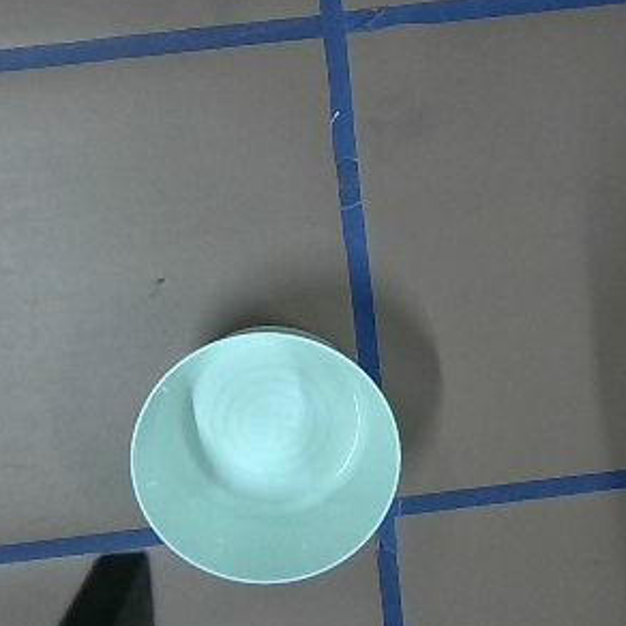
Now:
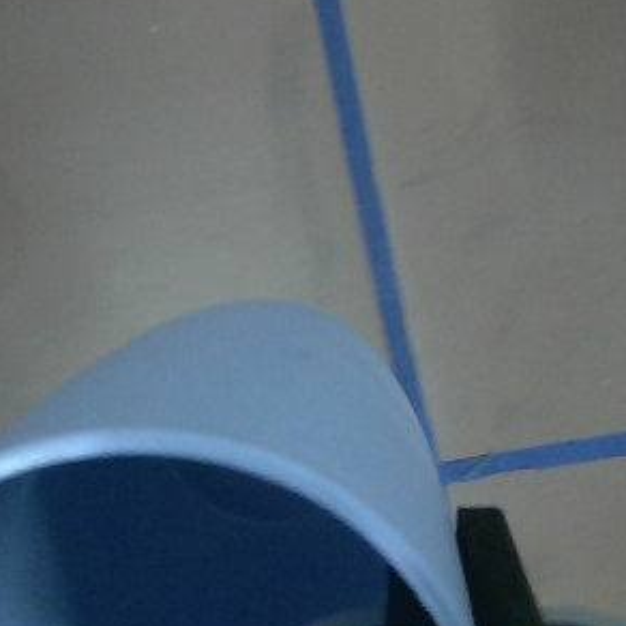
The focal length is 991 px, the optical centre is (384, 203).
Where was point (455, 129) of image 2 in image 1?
out of view
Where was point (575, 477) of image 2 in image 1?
[464, 30]
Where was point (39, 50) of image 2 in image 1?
out of view
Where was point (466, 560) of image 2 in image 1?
on the gripper
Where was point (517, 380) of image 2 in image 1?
out of view
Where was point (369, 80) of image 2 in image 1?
out of view
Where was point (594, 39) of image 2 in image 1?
out of view
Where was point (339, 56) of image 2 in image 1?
out of view
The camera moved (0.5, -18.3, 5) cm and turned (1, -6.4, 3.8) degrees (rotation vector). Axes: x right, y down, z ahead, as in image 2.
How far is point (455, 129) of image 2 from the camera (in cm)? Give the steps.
In image 1: out of view, so can't triangulate
Depth by eye ≈ 37.0 cm
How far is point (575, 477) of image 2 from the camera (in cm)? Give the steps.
In image 1: (464, 30)
Lens distortion: small
With the camera's turn undone = (464, 30) rotated by (-1, 6.4, -3.8) degrees = (565, 37)
Disparity in y = 37 - 477 = -440 px
Pixels from centre = 37 - 203 = -166 px
Depth = (focal length × move down - pixels from centre × move ahead) / disparity = (991 × (-18.3) - (-166) × 5) / (-440) = (-18135.3 - (-830)) / (-440) = -17305.3 / (-440) = 39.3 cm
